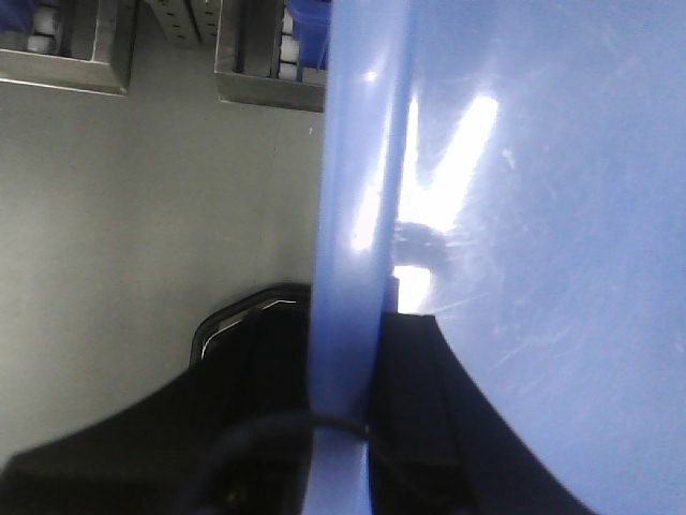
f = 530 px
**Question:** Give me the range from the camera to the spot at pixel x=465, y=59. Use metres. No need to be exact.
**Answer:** Roughly 0.20 metres.

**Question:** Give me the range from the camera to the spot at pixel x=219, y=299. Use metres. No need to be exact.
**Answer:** Roughly 1.07 metres.

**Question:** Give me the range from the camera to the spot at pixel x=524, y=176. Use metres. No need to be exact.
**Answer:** Roughly 0.21 metres.

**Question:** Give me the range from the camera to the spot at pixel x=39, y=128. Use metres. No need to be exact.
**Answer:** Roughly 1.01 metres.

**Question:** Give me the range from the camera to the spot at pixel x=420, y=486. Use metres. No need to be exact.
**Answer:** Roughly 0.07 metres.

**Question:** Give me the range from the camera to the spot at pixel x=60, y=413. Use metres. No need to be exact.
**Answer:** Roughly 1.02 metres.

